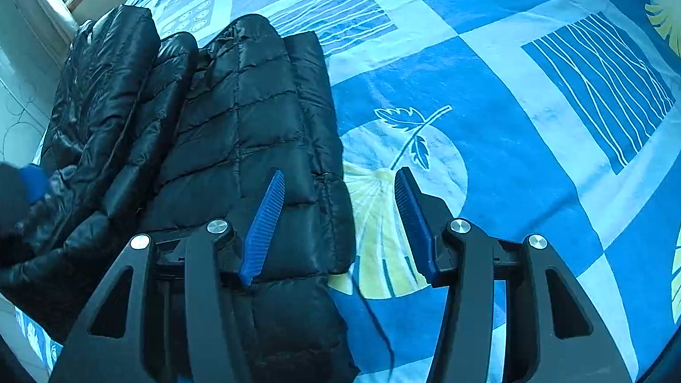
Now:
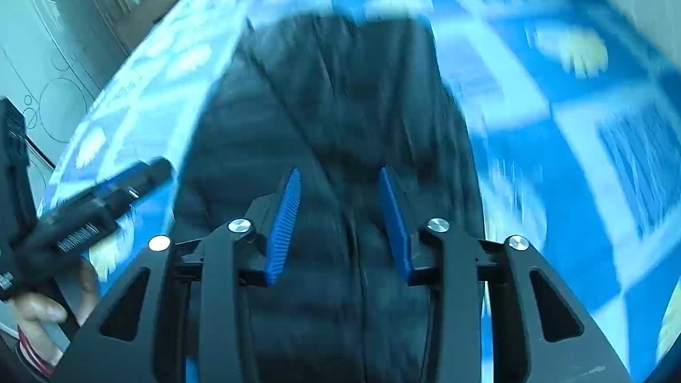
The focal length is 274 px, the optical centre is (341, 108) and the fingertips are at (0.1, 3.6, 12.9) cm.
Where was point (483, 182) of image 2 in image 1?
[369, 129]
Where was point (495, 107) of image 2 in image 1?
[385, 42]
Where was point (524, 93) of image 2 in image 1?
[423, 22]
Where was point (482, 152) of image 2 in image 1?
[366, 96]
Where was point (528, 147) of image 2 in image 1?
[431, 80]
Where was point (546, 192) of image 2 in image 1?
[463, 130]
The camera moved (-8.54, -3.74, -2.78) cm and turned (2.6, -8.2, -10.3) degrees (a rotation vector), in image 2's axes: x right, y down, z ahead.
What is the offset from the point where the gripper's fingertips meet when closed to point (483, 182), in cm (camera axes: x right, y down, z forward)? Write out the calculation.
Same point in image 1: (369, 129)
Lens distortion: too large to triangulate
Estimated depth: about 22.0 cm
Right of the camera: about 12.9 cm
Down from the camera: about 6.7 cm
From the fingertips = (right, down, depth) - fingertips = (12.9, 6.7, 22.0) - (0.1, 3.6, 12.9) = (12.8, 3.1, 9.1) cm
Is that point where the fingertips would close? no
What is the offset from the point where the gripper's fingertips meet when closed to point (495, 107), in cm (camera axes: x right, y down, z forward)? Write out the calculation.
Same point in image 1: (385, 42)
Lens distortion: too large to triangulate
Estimated depth: about 27.2 cm
Right of the camera: about 17.2 cm
Down from the camera: about -0.2 cm
From the fingertips = (right, down, depth) - fingertips = (17.2, -0.2, 27.2) - (0.1, 3.6, 12.9) = (17.1, -3.8, 14.3) cm
Is that point where the fingertips would close? no
